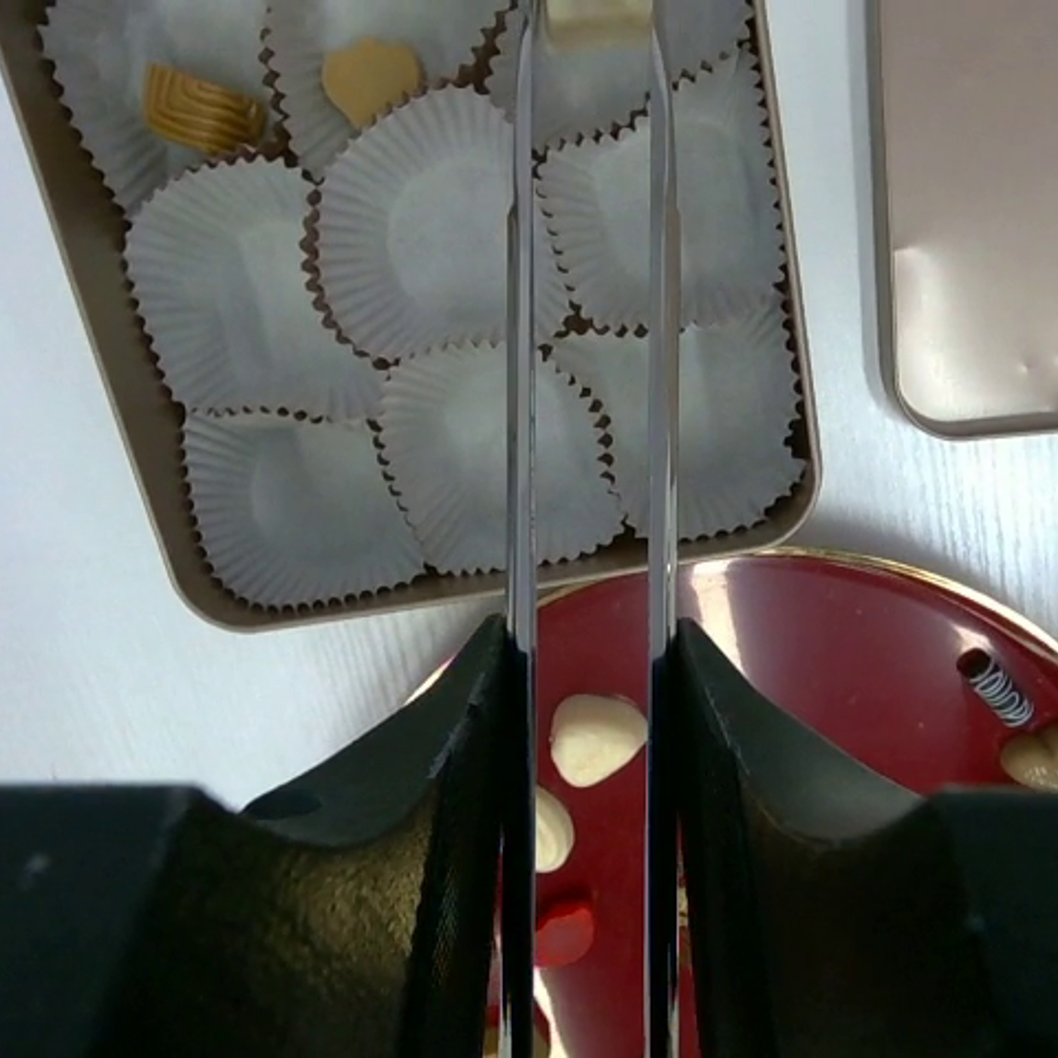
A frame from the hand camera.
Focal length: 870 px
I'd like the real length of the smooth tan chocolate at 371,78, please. 2.7 cm
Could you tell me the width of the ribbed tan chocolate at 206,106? 1.9 cm
